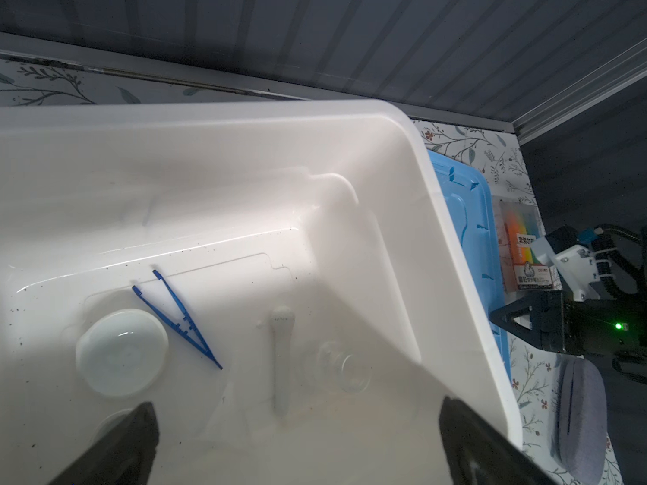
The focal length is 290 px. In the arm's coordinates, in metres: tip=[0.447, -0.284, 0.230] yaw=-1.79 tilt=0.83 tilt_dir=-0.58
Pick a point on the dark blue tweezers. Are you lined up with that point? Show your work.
Dark blue tweezers: at (209, 353)
Going straight down, the gripper lands at: (217, 372)
Gap right in the picture ≈ -0.010 m
Gap up in the picture ≈ 0.016 m
Picture right, in the arm's axes = (cos(yaw), sin(yaw)) = (cos(-1.79), sin(-1.79)) = (-0.217, -0.976)
Picture up, in the arm's axes = (-sin(yaw), cos(yaw)) = (0.976, -0.217)
Move = gap right * picture right + gap up * picture up = -0.010 * (-0.217, -0.976) + 0.016 * (0.976, -0.217) = (0.018, 0.006) m
Goal = tip + move = (0.447, -0.284) + (0.018, 0.006) = (0.465, -0.278) m
Distance to move = sqrt(0.018^2 + 0.006^2) = 0.019 m
Lined up (within 0.02 m)? 0.019 < 0.02, so yes
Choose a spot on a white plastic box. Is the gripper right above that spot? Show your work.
White plastic box: at (199, 113)
Going straight down, the gripper lands at: (217, 372)
Gap right in the picture ≈ -0.041 m
Gap up in the picture ≈ 0.127 m
Picture right, in the arm's axes = (cos(yaw), sin(yaw)) = (cos(-1.79), sin(-1.79)) = (-0.217, -0.976)
Picture up, in the arm's axes = (-sin(yaw), cos(yaw)) = (0.976, -0.217)
Move = gap right * picture right + gap up * picture up = -0.041 * (-0.217, -0.976) + 0.127 * (0.976, -0.217) = (0.133, 0.012) m
Goal = tip + move = (0.447, -0.284) + (0.133, 0.012) = (0.580, -0.272) m
Distance to move = sqrt(0.133^2 + 0.012^2) = 0.134 m
Lined up (within 0.02 m)? 0.134 >= 0.02, so no
